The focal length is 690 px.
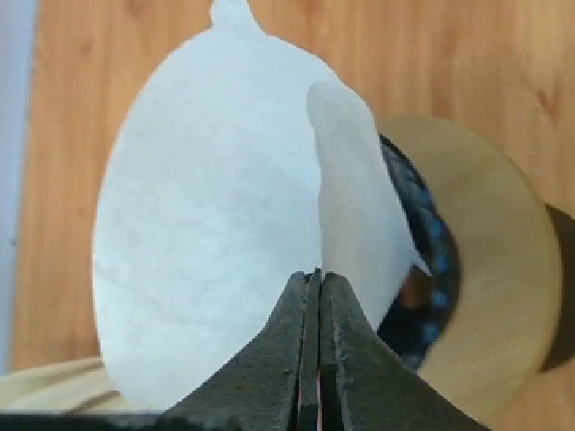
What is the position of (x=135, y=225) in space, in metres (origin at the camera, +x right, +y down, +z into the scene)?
(-0.044, 0.003, 0.202)

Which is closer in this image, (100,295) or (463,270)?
(100,295)

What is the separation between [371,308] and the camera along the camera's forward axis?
6.89 inches

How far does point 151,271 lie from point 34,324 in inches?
18.76

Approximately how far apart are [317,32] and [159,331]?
313mm

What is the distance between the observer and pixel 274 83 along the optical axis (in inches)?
6.81

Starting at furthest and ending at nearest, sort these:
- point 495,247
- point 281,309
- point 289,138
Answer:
point 495,247 → point 289,138 → point 281,309

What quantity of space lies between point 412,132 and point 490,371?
88 mm

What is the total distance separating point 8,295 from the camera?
0.682 metres

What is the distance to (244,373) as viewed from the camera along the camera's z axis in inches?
3.62

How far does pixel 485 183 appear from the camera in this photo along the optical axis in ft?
0.744

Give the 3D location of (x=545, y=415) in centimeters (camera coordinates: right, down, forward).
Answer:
(13.2, 10.2, 34.3)

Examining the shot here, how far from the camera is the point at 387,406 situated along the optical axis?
0.264 feet

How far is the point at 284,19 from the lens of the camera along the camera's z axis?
48.3 centimetres

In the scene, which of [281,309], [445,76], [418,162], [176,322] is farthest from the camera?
[445,76]

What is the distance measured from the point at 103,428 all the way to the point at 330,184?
130 mm

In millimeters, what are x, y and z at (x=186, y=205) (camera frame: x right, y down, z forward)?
(-29, -3, 198)

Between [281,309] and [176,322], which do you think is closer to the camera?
[281,309]

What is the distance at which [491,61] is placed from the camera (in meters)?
0.382

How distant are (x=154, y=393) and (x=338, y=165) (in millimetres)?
87

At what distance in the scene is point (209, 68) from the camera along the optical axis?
0.182m

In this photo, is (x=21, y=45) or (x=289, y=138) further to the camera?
(x=21, y=45)

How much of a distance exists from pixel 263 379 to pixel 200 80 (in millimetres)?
113
